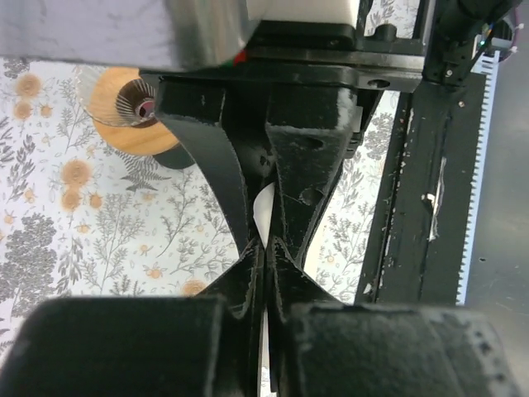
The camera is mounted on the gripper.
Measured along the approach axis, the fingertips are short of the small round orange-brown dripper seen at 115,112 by 0.232 metres.
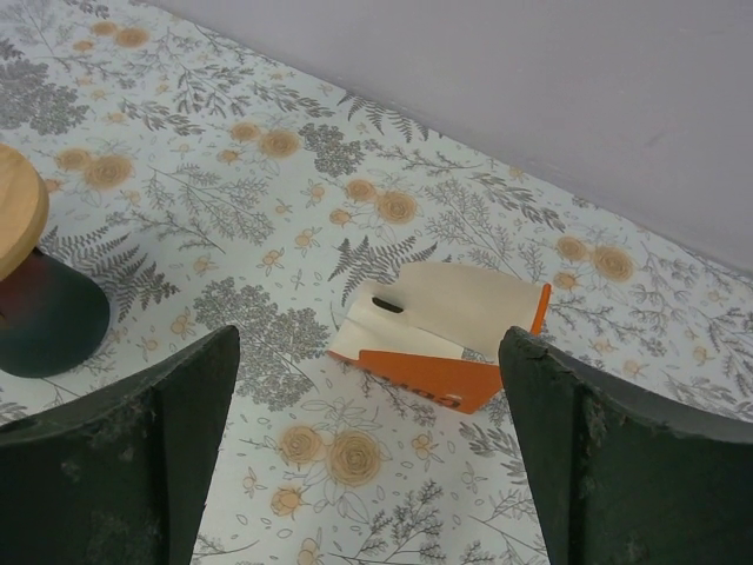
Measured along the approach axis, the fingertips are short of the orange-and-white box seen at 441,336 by 0.128 metres.
